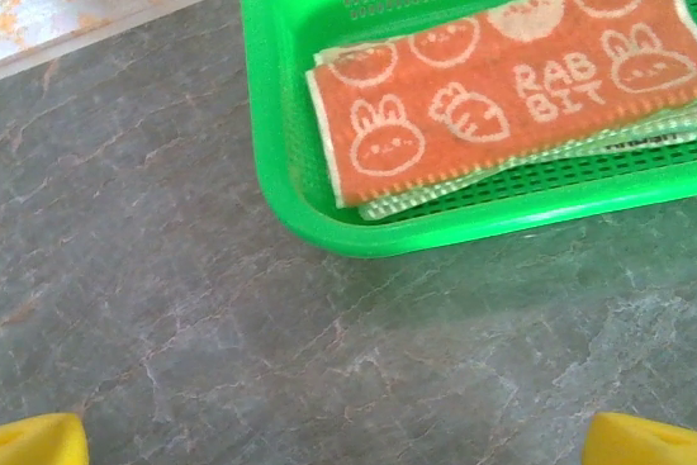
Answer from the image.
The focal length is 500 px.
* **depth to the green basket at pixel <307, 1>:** 37.5 cm.
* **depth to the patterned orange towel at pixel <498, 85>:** 32.9 cm.
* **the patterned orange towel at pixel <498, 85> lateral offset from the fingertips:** Right: 11.0 cm.
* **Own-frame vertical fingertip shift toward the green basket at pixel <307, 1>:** Up.
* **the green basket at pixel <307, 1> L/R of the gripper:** Left.
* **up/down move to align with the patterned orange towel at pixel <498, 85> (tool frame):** Up: 2.8 cm.
